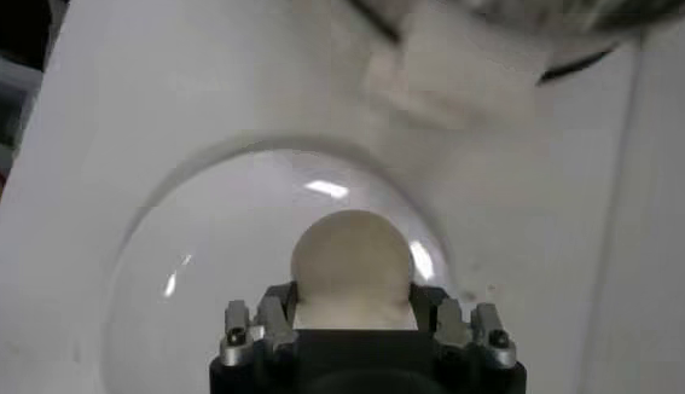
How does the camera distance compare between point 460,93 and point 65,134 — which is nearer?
point 460,93

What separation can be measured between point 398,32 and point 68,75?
292mm

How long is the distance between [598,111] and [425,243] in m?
0.283

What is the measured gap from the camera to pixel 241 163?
353mm

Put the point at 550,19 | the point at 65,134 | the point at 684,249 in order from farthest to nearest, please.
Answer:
1. the point at 684,249
2. the point at 65,134
3. the point at 550,19

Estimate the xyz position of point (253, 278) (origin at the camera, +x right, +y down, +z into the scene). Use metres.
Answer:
(-0.082, 0.075, 0.366)

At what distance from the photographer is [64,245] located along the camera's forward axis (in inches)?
13.31

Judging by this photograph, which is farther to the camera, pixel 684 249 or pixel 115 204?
pixel 684 249

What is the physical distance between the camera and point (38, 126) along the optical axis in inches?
13.39

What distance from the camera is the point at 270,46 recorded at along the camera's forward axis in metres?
0.399

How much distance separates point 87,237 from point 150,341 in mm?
106

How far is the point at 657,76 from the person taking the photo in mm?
494

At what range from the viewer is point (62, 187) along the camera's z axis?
1.118 ft

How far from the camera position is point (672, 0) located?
0.234 m

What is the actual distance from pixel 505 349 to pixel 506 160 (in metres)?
0.346

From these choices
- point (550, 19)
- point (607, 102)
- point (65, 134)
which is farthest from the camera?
point (607, 102)

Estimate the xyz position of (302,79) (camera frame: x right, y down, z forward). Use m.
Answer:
(-0.041, -0.119, 0.408)

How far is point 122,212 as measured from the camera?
35.1 centimetres

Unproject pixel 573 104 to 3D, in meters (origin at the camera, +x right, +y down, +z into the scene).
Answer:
(0.273, -0.109, 0.477)

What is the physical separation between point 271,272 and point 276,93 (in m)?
0.175

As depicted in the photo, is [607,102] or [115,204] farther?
[607,102]

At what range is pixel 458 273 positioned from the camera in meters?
0.424

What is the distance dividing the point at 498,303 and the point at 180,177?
0.354 meters
